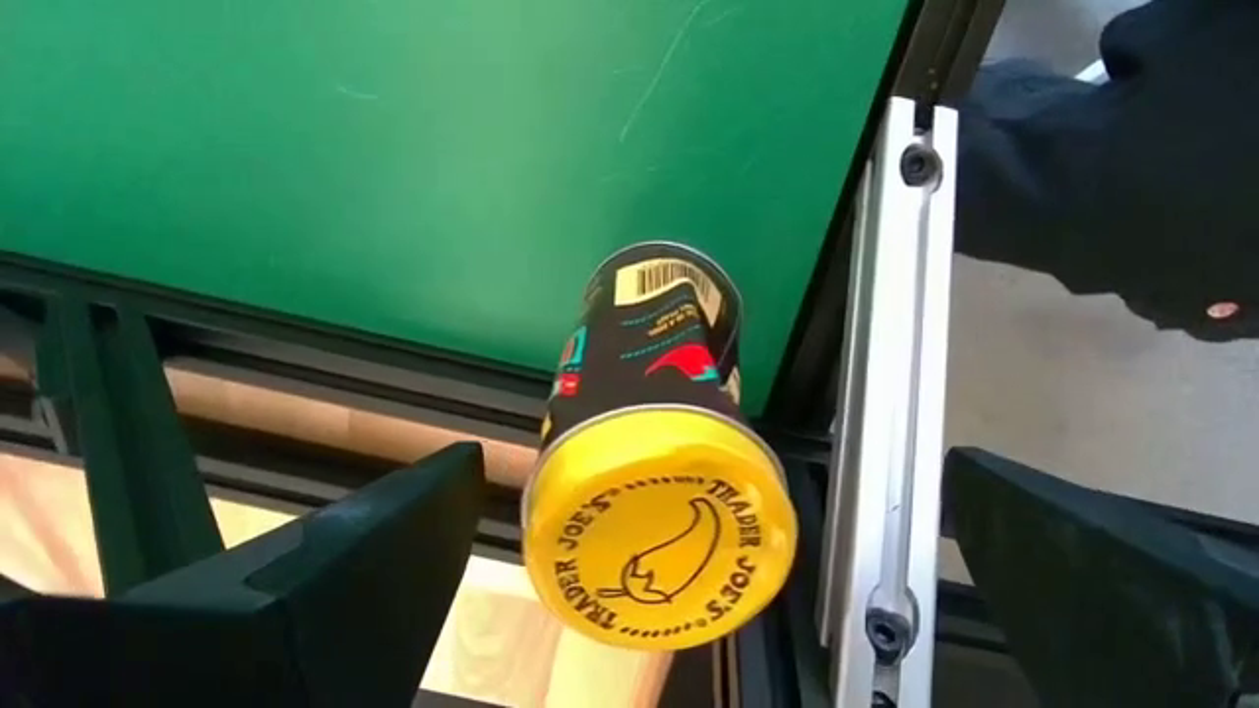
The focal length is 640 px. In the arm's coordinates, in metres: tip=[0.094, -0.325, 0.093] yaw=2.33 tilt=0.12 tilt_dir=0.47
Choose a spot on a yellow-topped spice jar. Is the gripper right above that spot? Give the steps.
Yellow-topped spice jar: pixel (654, 463)
Where the gripper would land: (694, 471)
Error right in the picture ≈ -0.007 m
Error up in the picture ≈ 0.008 m
Picture right, in the arm's axes = (cos(yaw), sin(yaw)) = (cos(2.33), sin(2.33)) = (-0.688, 0.725)
Picture up, in the arm's axes = (-sin(yaw), cos(yaw)) = (-0.725, -0.688)
Move = error right × picture right + error up × picture up = -0.007 × (-0.688, 0.725) + 0.008 × (-0.725, -0.688) = (-0.001, -0.011) m
New position = tip + move = (0.094, -0.325) + (-0.001, -0.011) = (0.093, -0.336) m
Distance to move = √((-0.001)² + (-0.011)²) = 0.011 m
Lined up (within 0.02 m)? 0.011 < 0.02, so yes
